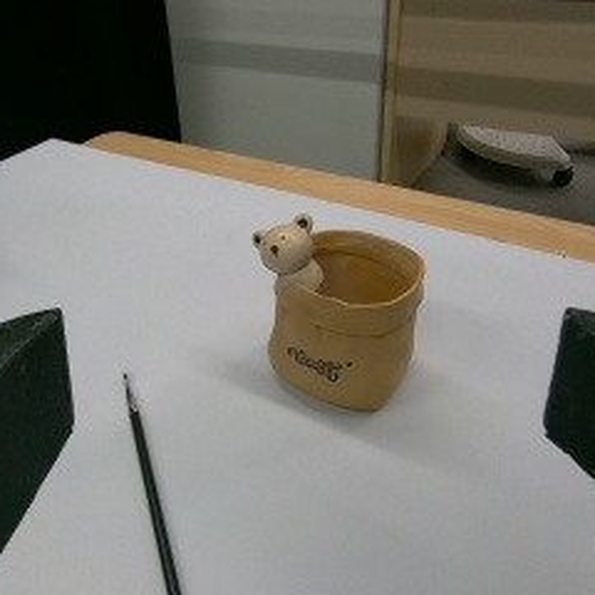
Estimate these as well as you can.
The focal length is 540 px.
### Any idea how wide the small tan pouch-shaped pot is? Answer in a sentence.
It measures about 70 mm.

